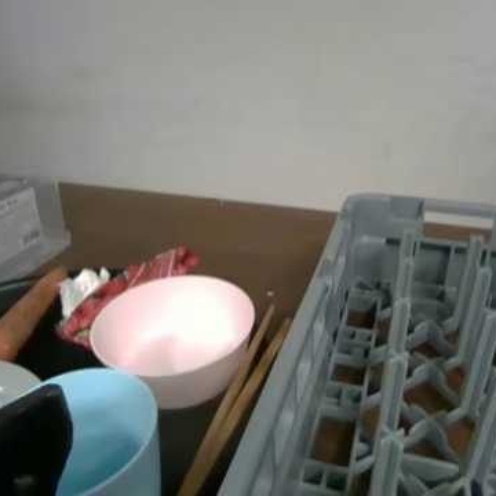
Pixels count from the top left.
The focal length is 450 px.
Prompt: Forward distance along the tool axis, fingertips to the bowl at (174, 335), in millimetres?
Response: 245 millimetres.

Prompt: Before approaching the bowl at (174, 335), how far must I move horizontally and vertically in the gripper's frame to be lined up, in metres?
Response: Go 0.091 metres left and 0.158 metres down.

